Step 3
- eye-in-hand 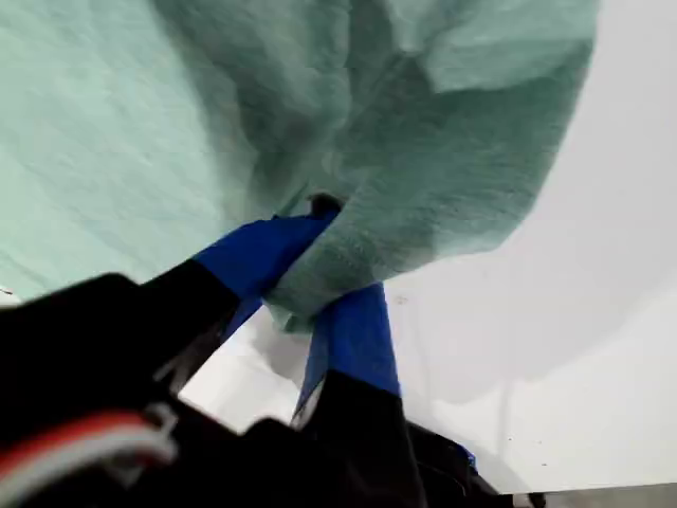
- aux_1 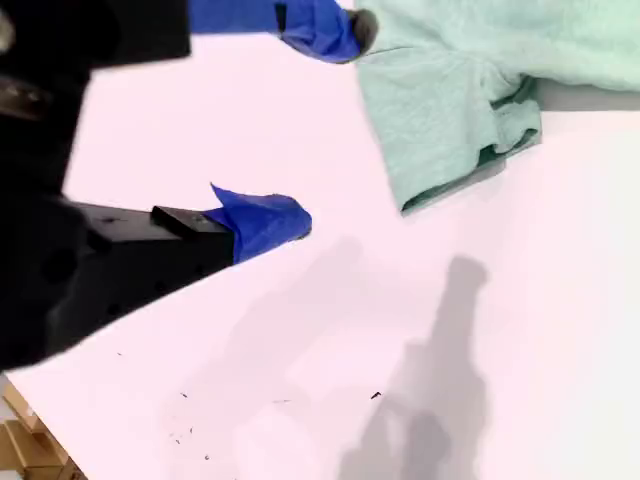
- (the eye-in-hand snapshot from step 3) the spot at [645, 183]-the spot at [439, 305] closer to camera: The spot at [645, 183].
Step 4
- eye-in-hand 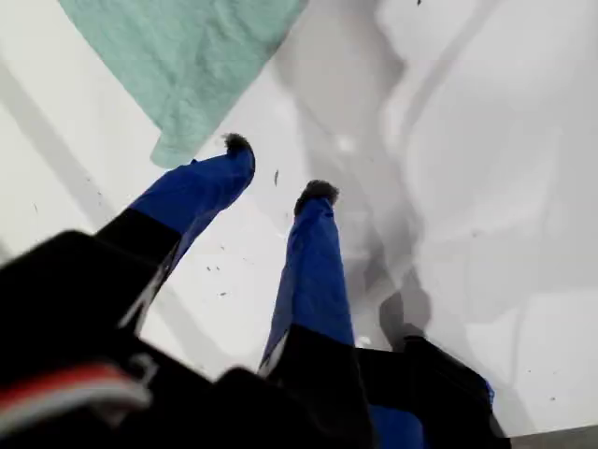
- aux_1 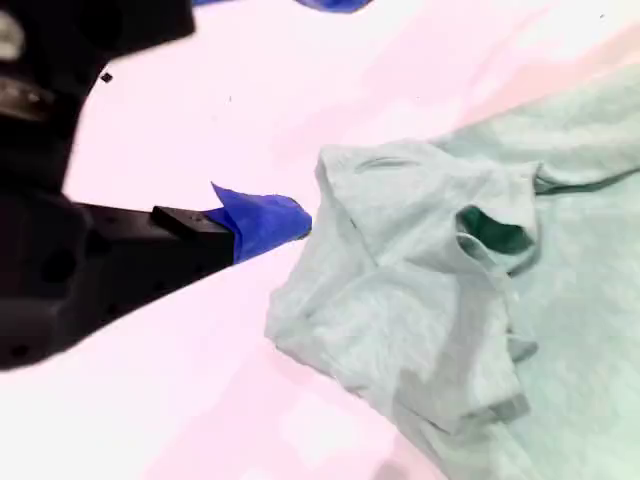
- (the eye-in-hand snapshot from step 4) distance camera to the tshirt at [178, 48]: 29.9cm.
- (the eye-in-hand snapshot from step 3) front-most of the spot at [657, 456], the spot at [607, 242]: The spot at [607, 242].
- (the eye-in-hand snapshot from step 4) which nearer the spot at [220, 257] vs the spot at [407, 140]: The spot at [407, 140].
